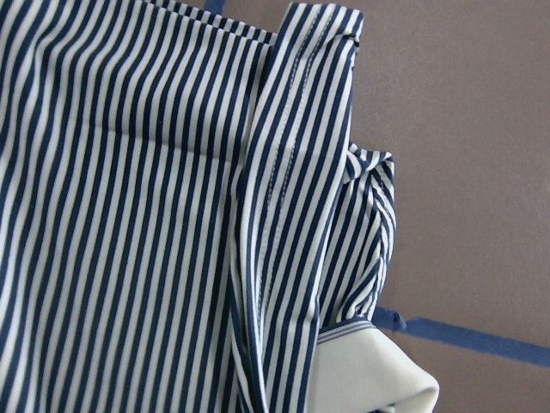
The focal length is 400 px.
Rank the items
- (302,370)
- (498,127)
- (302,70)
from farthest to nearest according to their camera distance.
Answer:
(498,127) → (302,70) → (302,370)

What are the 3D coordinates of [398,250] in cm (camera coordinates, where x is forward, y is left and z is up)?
(20.7, -6.4, -2.4)

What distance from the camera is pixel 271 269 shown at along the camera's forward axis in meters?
0.19

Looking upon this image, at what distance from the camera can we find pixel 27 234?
18.2cm

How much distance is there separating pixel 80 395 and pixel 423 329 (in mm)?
164

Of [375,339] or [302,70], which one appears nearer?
[375,339]

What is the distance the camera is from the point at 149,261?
186 mm

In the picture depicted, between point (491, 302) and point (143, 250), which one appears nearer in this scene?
point (143, 250)

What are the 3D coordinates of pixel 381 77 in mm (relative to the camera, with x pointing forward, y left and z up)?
(221, -59, 71)

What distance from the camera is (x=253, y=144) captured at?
193mm

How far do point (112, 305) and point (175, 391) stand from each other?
4.8 cm

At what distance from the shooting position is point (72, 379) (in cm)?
17.4

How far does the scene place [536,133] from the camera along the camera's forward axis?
0.23m

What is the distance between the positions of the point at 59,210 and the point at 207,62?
10.2 centimetres

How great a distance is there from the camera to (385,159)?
0.21 metres

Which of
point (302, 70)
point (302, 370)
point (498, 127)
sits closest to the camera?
point (302, 370)

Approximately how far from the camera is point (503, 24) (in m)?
0.24

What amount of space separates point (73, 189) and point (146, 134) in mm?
43

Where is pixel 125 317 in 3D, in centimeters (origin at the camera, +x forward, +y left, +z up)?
(18.1, 6.8, -5.1)

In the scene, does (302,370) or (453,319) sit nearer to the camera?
(302,370)

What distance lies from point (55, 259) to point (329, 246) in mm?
129

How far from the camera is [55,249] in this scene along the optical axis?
183mm

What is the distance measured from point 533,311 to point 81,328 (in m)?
0.23
